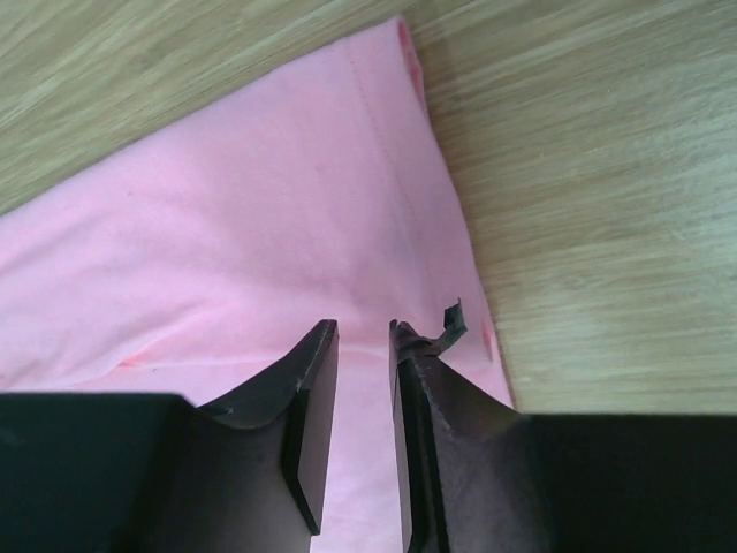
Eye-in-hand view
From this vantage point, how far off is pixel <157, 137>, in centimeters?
The camera is 18.7 cm from pixel <157, 137>.
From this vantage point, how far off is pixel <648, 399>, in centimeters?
The camera is 15.5 cm from pixel <648, 399>.
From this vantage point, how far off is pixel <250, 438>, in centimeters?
The camera is 4.7 cm from pixel <250, 438>.
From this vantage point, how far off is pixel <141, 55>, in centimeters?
The camera is 17.5 cm from pixel <141, 55>.
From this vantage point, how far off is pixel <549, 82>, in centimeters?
The camera is 12.7 cm from pixel <549, 82>.
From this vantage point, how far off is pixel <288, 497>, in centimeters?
The camera is 7.0 cm from pixel <288, 497>.
